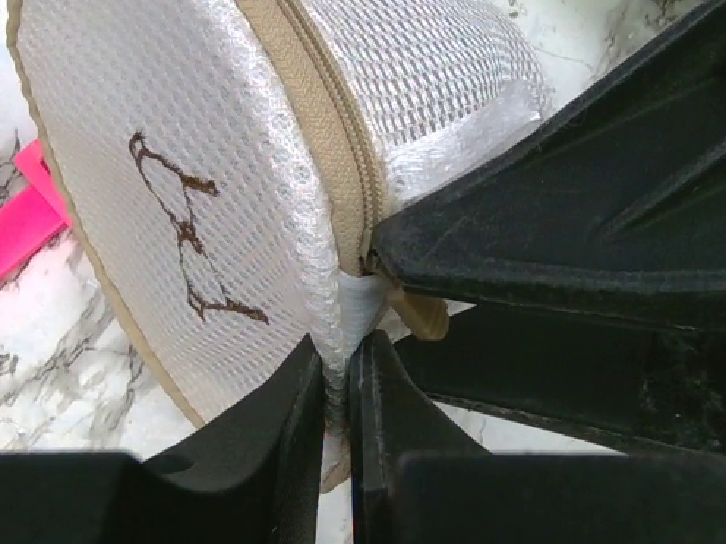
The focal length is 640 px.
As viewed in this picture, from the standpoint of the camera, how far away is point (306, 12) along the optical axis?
11.4 cm

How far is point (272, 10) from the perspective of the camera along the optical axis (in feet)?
0.366

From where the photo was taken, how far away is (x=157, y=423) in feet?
0.982

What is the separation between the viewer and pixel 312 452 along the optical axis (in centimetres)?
8.1

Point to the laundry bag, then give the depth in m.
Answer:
(188,97), 0.129 m

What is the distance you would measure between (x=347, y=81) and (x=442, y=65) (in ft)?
0.084

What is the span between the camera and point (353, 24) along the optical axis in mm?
119

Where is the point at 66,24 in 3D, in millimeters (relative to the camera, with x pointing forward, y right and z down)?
(155, -73, -61)

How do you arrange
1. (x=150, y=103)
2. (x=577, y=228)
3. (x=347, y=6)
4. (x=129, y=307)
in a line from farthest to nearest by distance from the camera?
(x=129, y=307), (x=150, y=103), (x=347, y=6), (x=577, y=228)

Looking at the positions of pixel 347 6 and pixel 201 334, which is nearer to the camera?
pixel 347 6

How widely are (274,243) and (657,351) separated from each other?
8.0 cm

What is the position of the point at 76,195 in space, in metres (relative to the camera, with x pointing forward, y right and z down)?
(0.203, -0.092, -0.025)

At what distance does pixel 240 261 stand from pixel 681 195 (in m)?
0.089

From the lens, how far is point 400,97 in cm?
12.0

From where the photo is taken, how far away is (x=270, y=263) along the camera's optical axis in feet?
0.425

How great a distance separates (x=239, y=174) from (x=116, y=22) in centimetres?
4.8

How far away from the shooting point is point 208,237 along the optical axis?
0.149 m

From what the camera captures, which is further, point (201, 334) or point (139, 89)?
point (201, 334)
